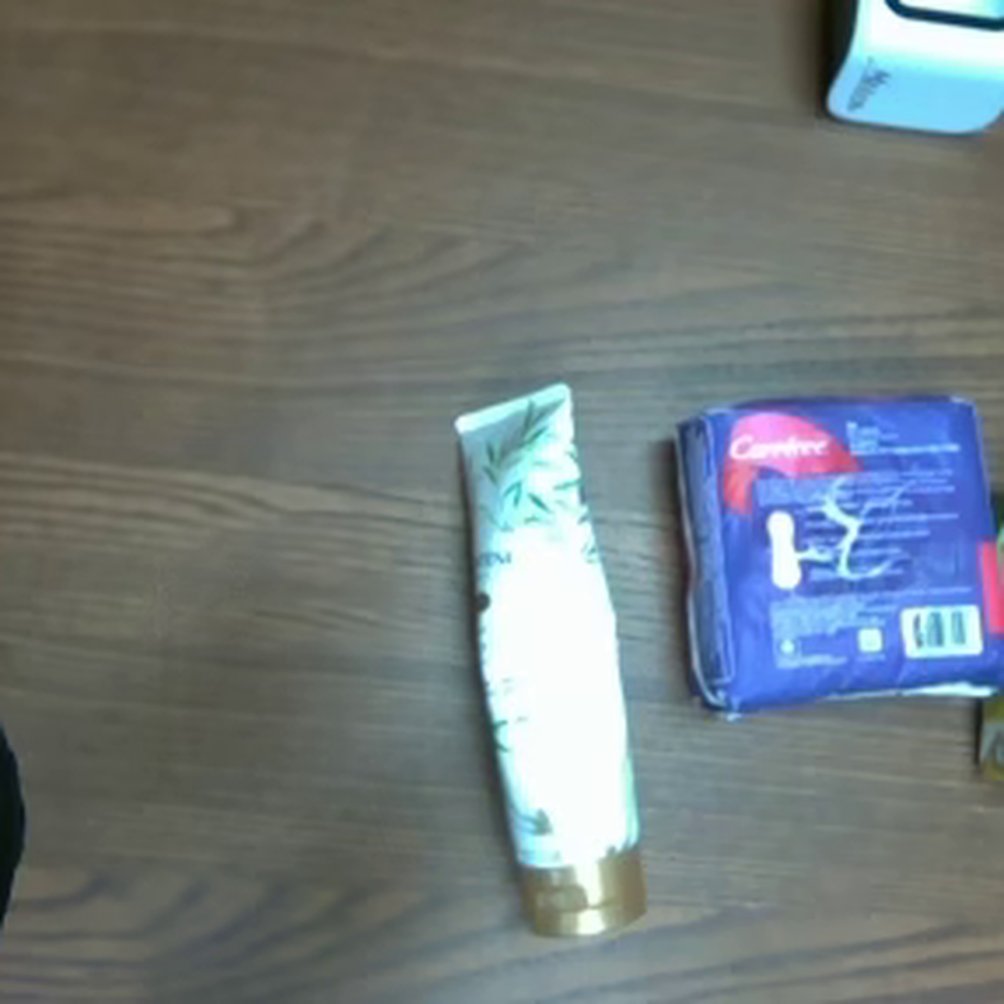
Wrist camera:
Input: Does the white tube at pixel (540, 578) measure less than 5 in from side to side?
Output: yes
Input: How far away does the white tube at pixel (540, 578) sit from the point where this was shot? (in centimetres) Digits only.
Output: 44.9
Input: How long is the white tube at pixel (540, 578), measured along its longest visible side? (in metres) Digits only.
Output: 0.208
